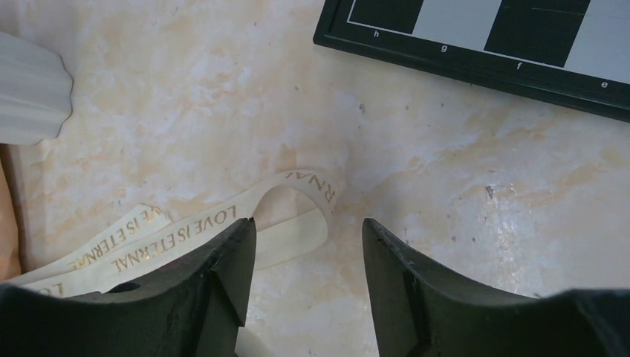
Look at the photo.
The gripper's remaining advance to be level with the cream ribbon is 1.5 in.
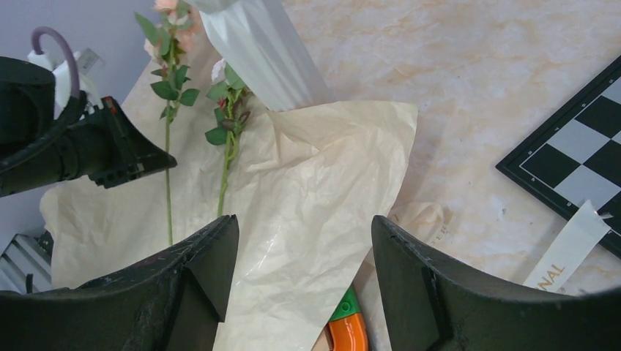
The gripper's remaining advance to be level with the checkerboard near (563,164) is 4.8 in.
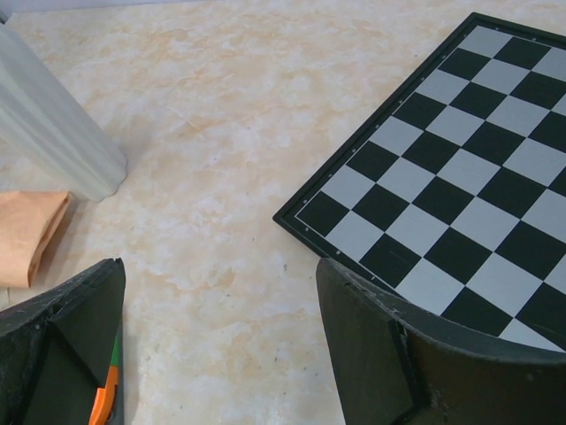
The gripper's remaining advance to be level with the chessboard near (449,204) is 5.2 in.
